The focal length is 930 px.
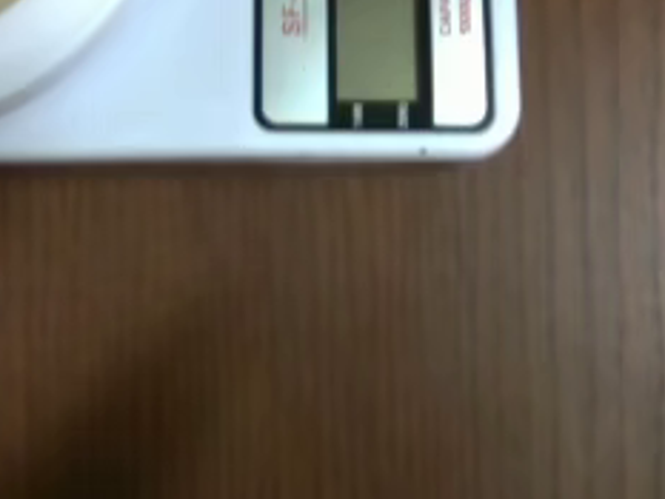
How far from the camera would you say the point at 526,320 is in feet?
0.725

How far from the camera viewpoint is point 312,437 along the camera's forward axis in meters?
0.220

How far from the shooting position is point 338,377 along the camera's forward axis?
0.724 feet

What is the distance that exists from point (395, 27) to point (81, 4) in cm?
7.1

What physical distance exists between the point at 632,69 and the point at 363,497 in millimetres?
119

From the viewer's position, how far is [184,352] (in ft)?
0.729

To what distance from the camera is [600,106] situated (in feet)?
0.738

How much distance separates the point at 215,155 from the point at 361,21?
0.046 meters

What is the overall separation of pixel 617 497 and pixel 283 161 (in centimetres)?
10.6

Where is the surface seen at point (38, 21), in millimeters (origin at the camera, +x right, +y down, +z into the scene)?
(-65, -50, 196)

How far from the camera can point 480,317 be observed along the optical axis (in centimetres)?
22.1

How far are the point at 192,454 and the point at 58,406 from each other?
0.112 feet

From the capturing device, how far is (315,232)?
0.224 meters

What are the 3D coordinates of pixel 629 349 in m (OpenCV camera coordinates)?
(0.067, 0.022, 0.220)

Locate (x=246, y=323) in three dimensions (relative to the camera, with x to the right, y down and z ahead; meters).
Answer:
(-0.021, 0.017, 0.222)

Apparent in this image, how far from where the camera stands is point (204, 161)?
218mm

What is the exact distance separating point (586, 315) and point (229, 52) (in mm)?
102

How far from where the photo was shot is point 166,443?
220mm
